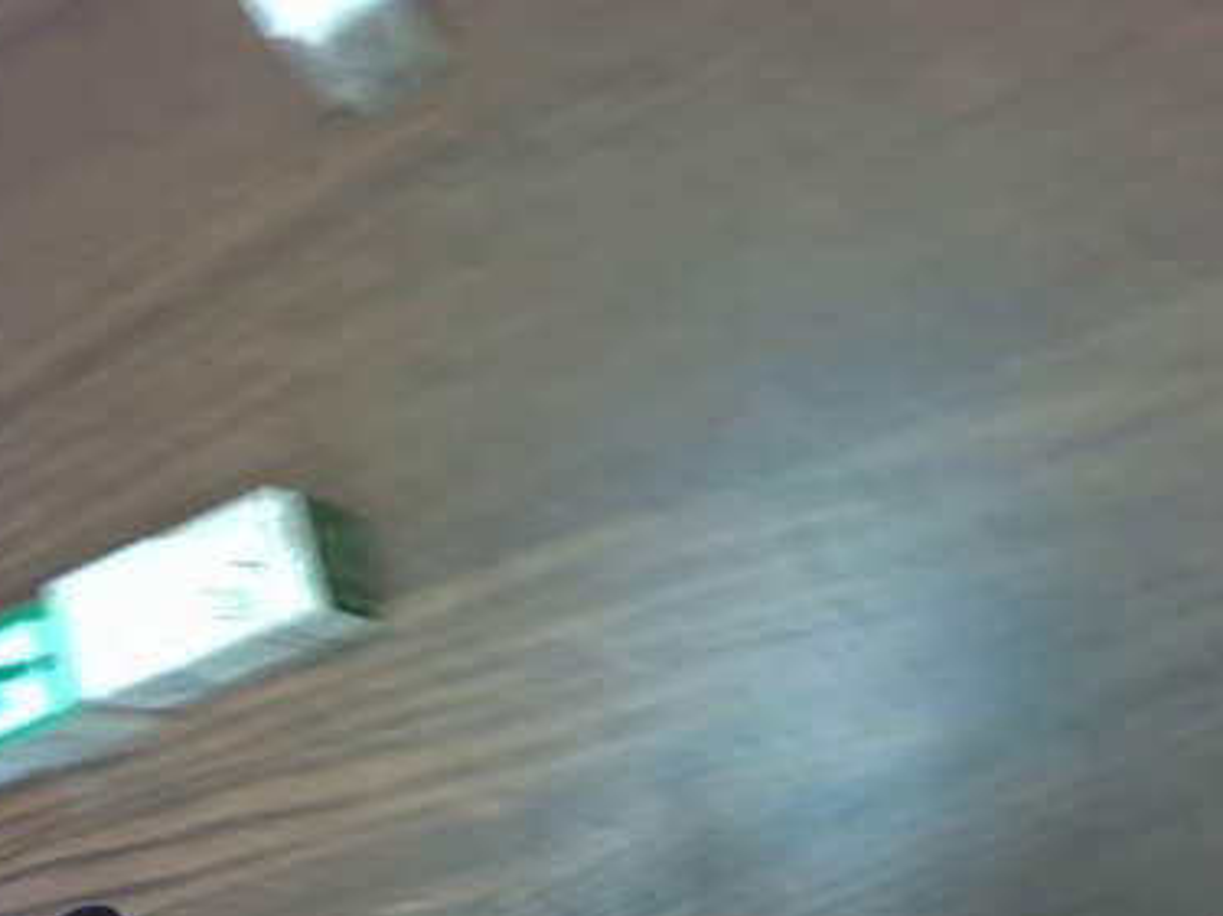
Question: At what distance from the camera does the cube at [239, 591] appear? Roughly is fine.
Answer: 23 cm

Question: What would you say the width of the cube at [239, 591] is? Roughly is fine.
Answer: 4 cm

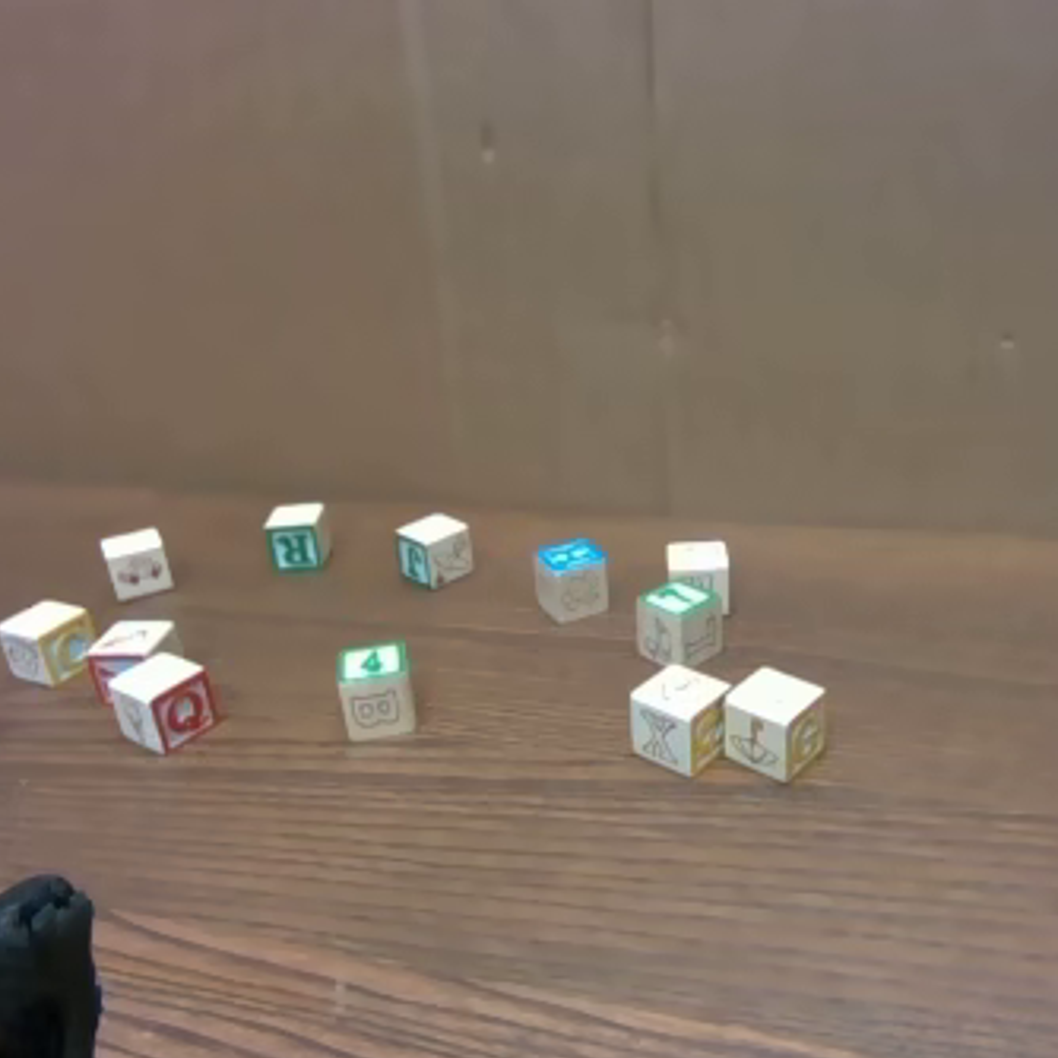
Question: At what distance from the camera does the whitish cube at [679, 698] appear? Roughly is fine.
Answer: 41 cm

Question: What would you say the width of the whitish cube at [679, 698] is? Roughly is fine.
Answer: 4 cm

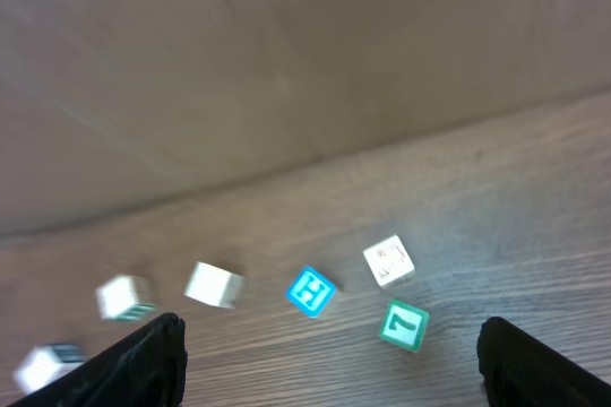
Question: At what distance from the camera does the whitish cube at [387, 258] appear? Roughly is fine.
Answer: 28 cm

